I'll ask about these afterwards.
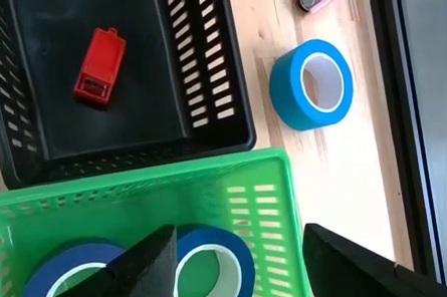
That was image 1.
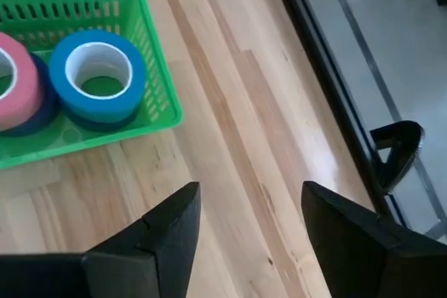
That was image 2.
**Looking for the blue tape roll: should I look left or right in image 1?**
right

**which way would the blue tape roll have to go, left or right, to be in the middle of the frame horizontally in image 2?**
right

